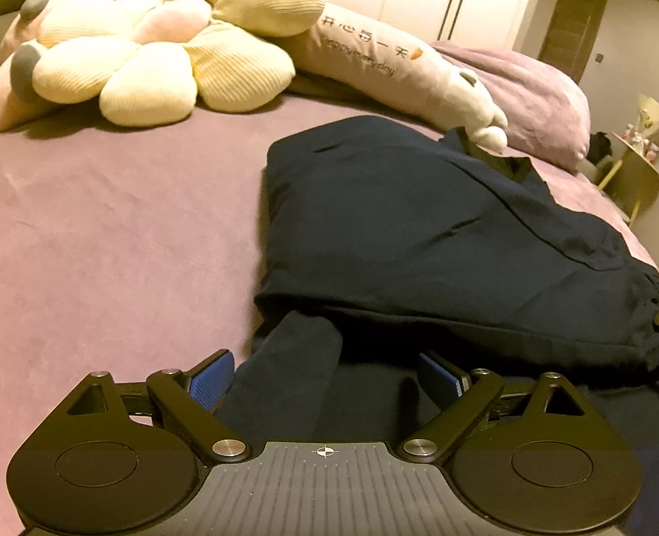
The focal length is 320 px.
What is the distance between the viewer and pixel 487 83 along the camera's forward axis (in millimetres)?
573

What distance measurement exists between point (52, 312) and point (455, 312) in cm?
23.3

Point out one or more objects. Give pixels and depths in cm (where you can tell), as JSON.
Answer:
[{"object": "long pink plush pillow", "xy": [393, 71], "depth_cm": 46.4}, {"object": "cream flower plush", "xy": [150, 71], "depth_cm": 32.1}, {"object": "navy cloth", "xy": [288, 370], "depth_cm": 12.7}, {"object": "small yellow side table", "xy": [635, 171]}, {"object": "bed", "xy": [106, 231], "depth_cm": 20.8}, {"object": "dark navy jacket", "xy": [432, 231]}]

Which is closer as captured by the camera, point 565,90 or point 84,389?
point 84,389

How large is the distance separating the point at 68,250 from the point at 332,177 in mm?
203

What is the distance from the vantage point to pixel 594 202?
538mm

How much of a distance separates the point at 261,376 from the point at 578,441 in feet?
0.37

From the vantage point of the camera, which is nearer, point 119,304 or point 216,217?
point 119,304

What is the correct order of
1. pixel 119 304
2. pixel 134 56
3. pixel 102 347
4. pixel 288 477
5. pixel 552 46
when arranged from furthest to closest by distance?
pixel 552 46, pixel 134 56, pixel 119 304, pixel 102 347, pixel 288 477

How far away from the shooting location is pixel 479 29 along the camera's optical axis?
1.40 metres

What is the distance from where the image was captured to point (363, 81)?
19.31 inches

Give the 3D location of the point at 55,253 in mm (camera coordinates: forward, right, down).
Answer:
(180, -206, -12)

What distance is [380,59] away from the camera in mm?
455

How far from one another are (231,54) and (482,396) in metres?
0.49

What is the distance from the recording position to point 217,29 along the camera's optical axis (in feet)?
1.28

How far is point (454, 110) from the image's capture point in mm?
490

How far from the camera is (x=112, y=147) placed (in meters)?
0.30

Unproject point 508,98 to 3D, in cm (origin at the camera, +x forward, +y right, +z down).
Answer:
(57.1, 39.9, -37.8)
